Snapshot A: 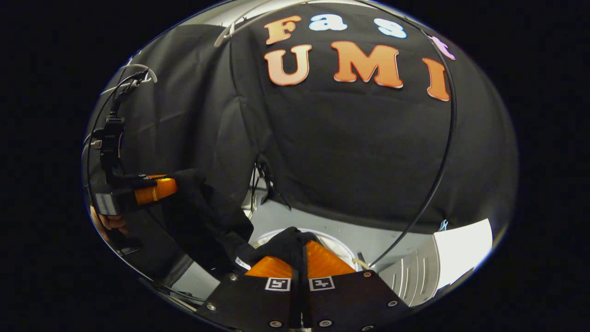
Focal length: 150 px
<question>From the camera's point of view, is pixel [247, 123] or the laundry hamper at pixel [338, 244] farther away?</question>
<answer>Pixel [247, 123], by depth.</answer>
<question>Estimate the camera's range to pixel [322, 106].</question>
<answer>About 747 mm.</answer>
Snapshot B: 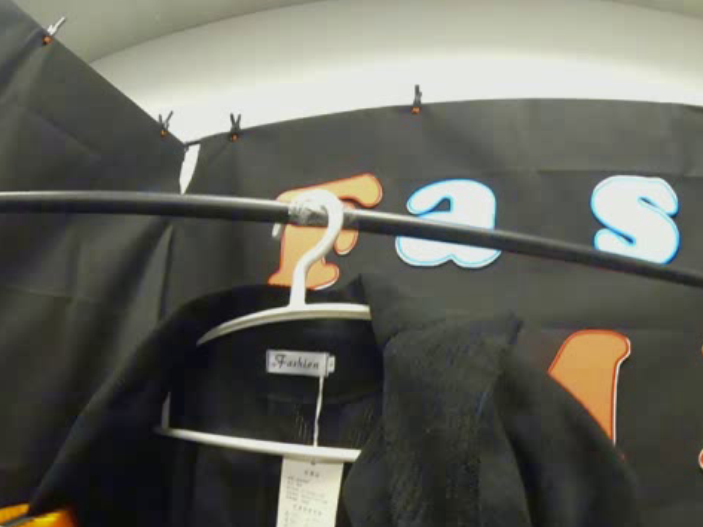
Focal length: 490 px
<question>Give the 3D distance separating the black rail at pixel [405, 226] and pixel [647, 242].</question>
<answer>About 723 mm.</answer>
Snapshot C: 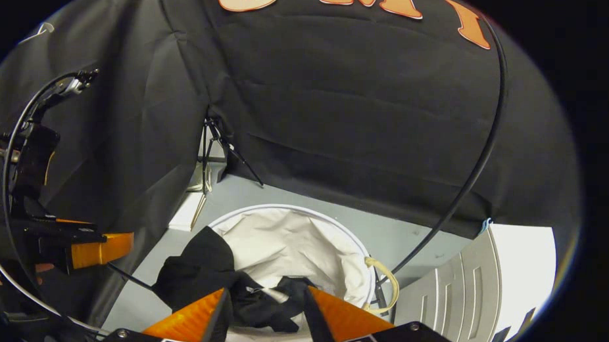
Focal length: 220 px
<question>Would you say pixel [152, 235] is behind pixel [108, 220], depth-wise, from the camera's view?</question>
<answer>Yes</answer>
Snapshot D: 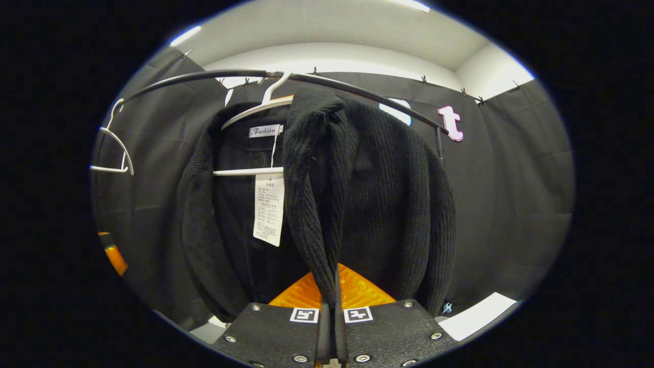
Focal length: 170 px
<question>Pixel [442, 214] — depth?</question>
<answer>I'd estimate 109 mm.</answer>
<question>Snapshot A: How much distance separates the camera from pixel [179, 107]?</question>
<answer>628 mm.</answer>
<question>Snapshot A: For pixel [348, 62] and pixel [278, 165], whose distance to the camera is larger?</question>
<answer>Pixel [278, 165] is the farther one.</answer>
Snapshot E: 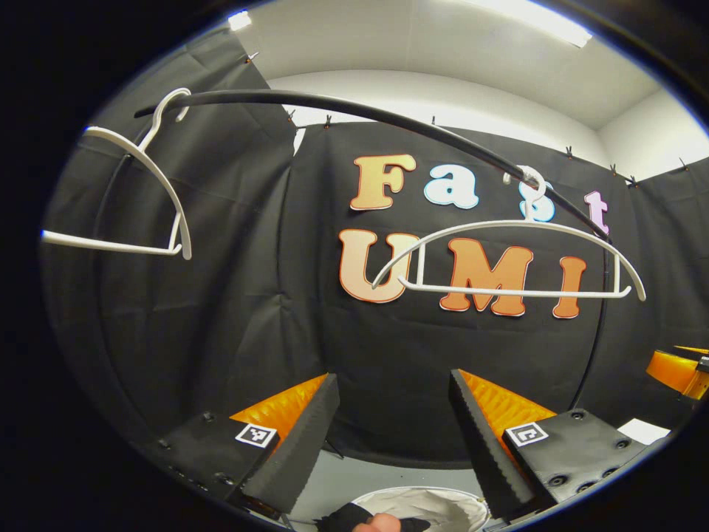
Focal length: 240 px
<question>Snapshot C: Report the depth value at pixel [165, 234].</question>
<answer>The depth is 873 mm.</answer>
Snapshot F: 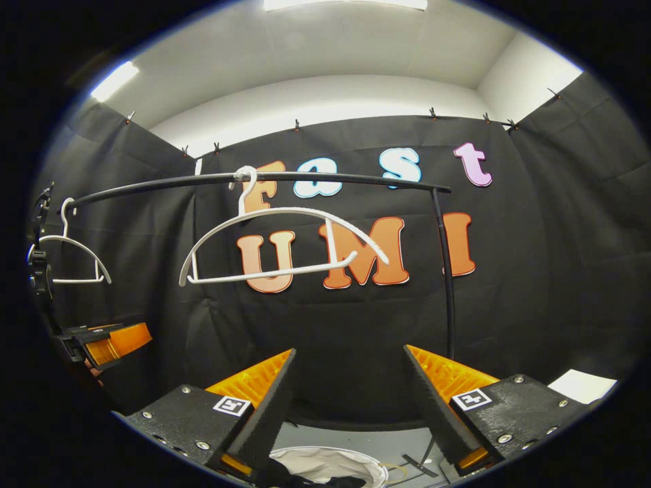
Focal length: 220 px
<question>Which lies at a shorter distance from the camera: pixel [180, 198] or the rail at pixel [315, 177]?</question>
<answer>Going with the rail at pixel [315, 177].</answer>
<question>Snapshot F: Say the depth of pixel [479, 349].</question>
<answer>Looks like 704 mm.</answer>
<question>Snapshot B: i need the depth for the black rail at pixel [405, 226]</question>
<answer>The black rail at pixel [405, 226] sits about 357 mm away.</answer>
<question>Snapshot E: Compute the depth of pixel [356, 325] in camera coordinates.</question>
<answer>Roughly 869 mm from the viewpoint.</answer>
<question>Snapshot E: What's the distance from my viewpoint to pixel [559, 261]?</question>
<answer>The depth is 694 mm.</answer>
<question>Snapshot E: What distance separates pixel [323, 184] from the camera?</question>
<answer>About 965 mm.</answer>
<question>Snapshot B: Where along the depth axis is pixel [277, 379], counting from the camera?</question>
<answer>Depth: 322 mm.</answer>
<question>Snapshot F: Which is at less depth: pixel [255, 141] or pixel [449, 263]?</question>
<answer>Should be pixel [449, 263].</answer>
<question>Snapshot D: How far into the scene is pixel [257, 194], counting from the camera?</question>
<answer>Around 200 mm.</answer>
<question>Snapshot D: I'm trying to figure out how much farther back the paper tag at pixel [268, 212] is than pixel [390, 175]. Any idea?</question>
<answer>68 mm behind.</answer>
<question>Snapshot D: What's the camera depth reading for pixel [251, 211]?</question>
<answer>It's 207 mm away.</answer>
